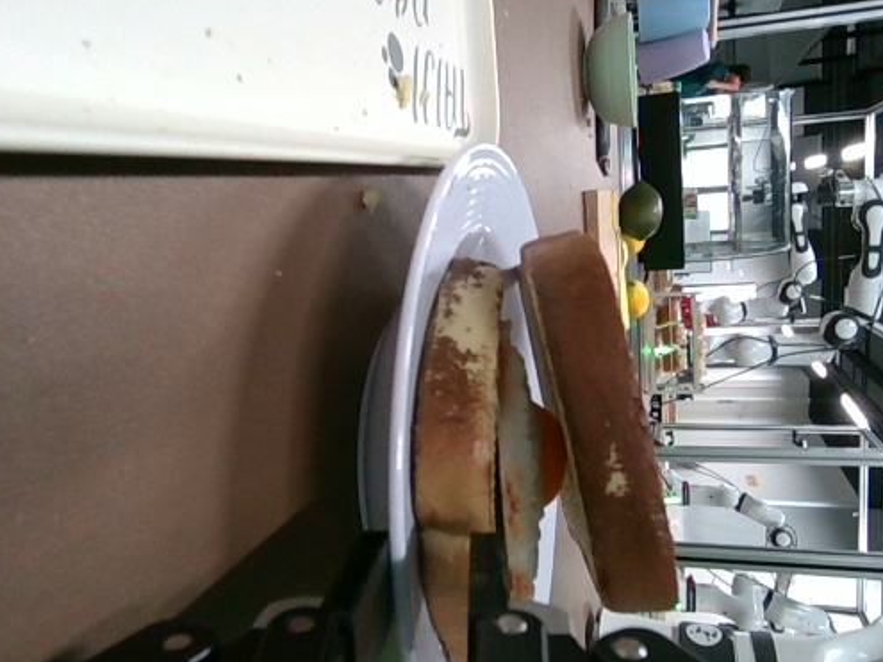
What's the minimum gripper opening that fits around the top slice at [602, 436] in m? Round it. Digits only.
0.02
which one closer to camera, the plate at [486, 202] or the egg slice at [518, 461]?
egg slice
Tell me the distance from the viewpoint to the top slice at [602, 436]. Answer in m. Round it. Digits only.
0.16
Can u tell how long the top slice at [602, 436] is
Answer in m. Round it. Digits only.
0.10
